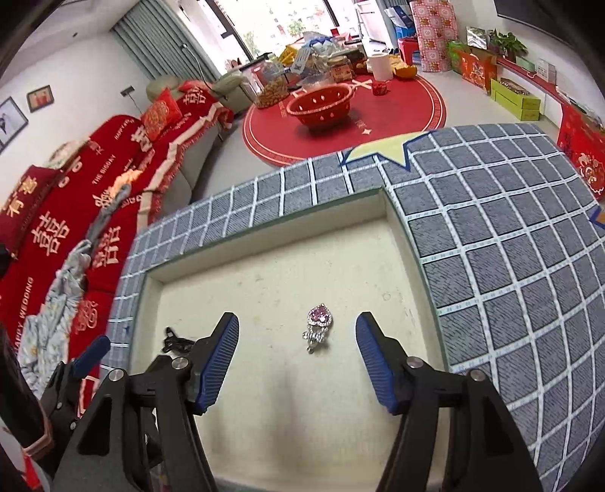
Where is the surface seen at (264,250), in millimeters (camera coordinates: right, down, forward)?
(-30, -8, 222)

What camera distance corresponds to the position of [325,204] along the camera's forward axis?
183 millimetres

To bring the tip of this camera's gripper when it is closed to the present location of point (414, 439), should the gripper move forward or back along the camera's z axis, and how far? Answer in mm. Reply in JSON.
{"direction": "back", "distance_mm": 86}

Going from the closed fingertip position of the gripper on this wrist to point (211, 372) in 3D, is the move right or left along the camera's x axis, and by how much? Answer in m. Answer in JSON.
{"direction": "left", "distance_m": 0.033}

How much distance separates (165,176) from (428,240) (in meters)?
1.241

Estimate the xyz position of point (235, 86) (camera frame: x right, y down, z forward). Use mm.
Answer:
(-567, -1602, 1685)

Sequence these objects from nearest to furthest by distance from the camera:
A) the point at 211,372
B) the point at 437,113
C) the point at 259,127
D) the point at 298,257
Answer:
the point at 211,372, the point at 298,257, the point at 437,113, the point at 259,127

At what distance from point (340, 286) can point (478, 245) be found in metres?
0.121

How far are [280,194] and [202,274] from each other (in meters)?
0.130

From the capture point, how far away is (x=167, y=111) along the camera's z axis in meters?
1.416

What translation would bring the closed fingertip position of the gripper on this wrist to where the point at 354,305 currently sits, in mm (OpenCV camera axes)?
(42, -2, 37)

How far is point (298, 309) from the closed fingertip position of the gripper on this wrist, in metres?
0.052

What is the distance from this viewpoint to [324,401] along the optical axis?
0.138 meters

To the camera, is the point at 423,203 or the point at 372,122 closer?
the point at 423,203

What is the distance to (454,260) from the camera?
0.150m

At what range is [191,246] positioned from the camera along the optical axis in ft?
0.969

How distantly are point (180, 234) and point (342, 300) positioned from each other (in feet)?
0.884

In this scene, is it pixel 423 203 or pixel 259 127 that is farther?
pixel 259 127

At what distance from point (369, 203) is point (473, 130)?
204 millimetres

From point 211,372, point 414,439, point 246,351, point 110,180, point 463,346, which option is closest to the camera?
point 414,439

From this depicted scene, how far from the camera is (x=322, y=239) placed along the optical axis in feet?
0.675

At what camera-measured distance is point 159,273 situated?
0.830ft

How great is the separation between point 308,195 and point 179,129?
1561 mm

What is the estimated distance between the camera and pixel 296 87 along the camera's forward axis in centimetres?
80.4

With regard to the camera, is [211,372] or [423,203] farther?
[423,203]

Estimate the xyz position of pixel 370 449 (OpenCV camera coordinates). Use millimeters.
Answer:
(49, 125, 108)

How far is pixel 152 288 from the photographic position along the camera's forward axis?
0.257 metres
